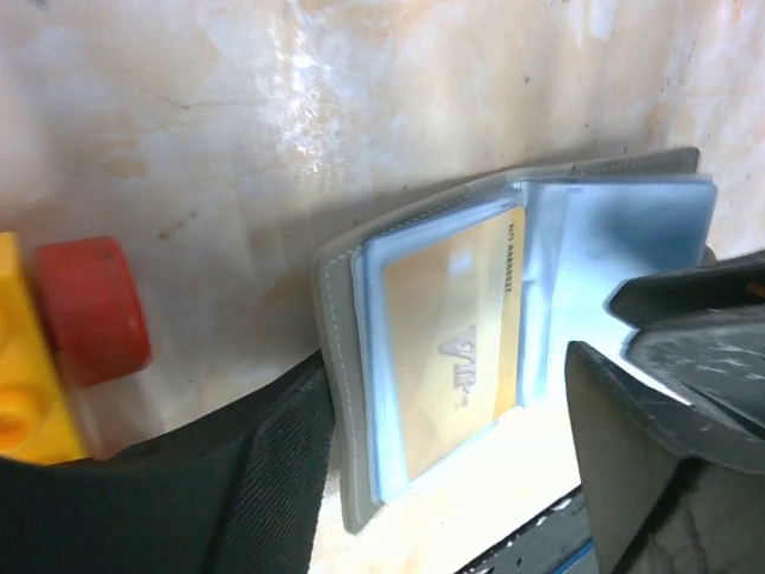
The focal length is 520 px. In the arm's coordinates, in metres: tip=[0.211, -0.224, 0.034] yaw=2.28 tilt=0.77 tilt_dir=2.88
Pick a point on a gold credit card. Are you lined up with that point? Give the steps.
Gold credit card: pixel (452, 284)
Where the gripper would land, going straight down: (441, 344)
Gap right in the image ≈ 0.004 m
Gap up in the image ≈ 0.019 m
Image right, in the arm's axes = (cos(yaw), sin(yaw)) = (cos(2.28), sin(2.28)) = (-0.651, 0.759)
Image up, in the arm's axes = (-sin(yaw), cos(yaw)) = (-0.759, -0.651)
Move = gap right * image right + gap up * image up = 0.004 * (-0.651, 0.759) + 0.019 * (-0.759, -0.651) = (-0.017, -0.009) m
Target = tip + move = (0.211, -0.224) + (-0.017, -0.009) = (0.194, -0.233) m
Distance to move = sqrt((-0.017)^2 + (-0.009)^2) = 0.019 m
Lined up (within 0.02 m)? 0.019 < 0.02, so yes
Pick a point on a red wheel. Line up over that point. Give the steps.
Red wheel: pixel (83, 272)
Where the gripper would land, going straight down: (441, 344)
Gap right in the image ≈ -0.079 m
Gap up in the image ≈ 0.046 m
Image right, in the arm's axes = (cos(yaw), sin(yaw)) = (cos(2.28), sin(2.28)) = (-0.651, 0.759)
Image up, in the arm's axes = (-sin(yaw), cos(yaw)) = (-0.759, -0.651)
Move = gap right * image right + gap up * image up = -0.079 * (-0.651, 0.759) + 0.046 * (-0.759, -0.651) = (0.017, -0.090) m
Target = tip + move = (0.211, -0.224) + (0.017, -0.090) = (0.228, -0.314) m
Distance to move = sqrt(0.017^2 + (-0.090)^2) = 0.092 m
Lined up already (within 0.02 m)? 0.092 >= 0.02, so no
